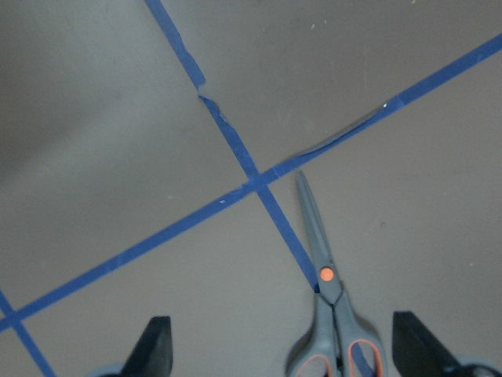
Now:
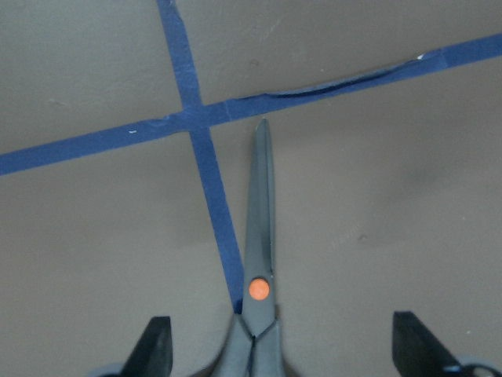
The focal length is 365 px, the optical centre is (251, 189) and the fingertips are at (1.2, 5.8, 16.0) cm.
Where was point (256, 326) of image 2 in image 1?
[332, 297]
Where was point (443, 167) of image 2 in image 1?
[421, 167]
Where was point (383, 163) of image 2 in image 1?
[382, 176]
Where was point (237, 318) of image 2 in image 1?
[318, 295]
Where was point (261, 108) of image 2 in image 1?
[296, 165]
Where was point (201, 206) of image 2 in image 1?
[275, 234]
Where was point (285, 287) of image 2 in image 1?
[342, 268]
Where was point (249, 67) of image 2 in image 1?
[282, 143]
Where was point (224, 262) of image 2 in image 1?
[300, 263]
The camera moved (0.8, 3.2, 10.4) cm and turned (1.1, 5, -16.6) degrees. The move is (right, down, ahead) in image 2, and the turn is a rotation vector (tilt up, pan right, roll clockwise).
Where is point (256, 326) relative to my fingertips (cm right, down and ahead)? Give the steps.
Match in image 1: (332, 297)
Lens distortion: small
With the camera's turn undone = (332, 297) rotated by (-1.1, -5, 16.6) degrees = (265, 317)
Shift in x = 265 − 256 = 9 px, too small to triangulate
Depth ≈ 18.2 cm
Right of the camera = (x − centre x) × depth / focal length = (256 − 251) × 18.2 / 365 = 0.2 cm
Down from the camera = (y − centre y) × depth / focal length = (326 − 189) × 18.2 / 365 = 6.8 cm
From the fingertips = (right, down, depth) − fingertips = (0.2, 6.8, 18.2) − (1.2, 5.8, 16.0) = (-1.0, 1.0, 2.2) cm
Between the fingers? no
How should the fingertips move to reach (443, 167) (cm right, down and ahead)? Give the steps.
Match in image 1: (421, 167)
Lens distortion: small
With the camera's turn undone = (421, 167) rotated by (-1.1, -5, 16.6) degrees = (382, 218)
Shift in x = 382 − 443 = -61 px
Pixels from centre = 382 − 251 = 131 px
Depth = (focal length × move right − pixels from centre × move ahead) / shift = (365 × 0.8 − 131 × 10.4) / (-61) = (292 − 1362.4) / (-61) = -1070.4 / (-61) = 17.5 cm
Right of the camera = (x − centre x) × depth / focal length = (443 − 251) × 17.5 / 365 = 9.2 cm
Down from the camera = (y − centre y) × depth / focal length = (167 − 189) × 17.5 / 365 = -1.1 cm
From the fingertips = (right, down, depth) − fingertips = (9.2, -1.1, 17.5) − (1.2, 5.8, 16.0) = (8.0, -6.9, 1.5) cm
Between the fingers? no
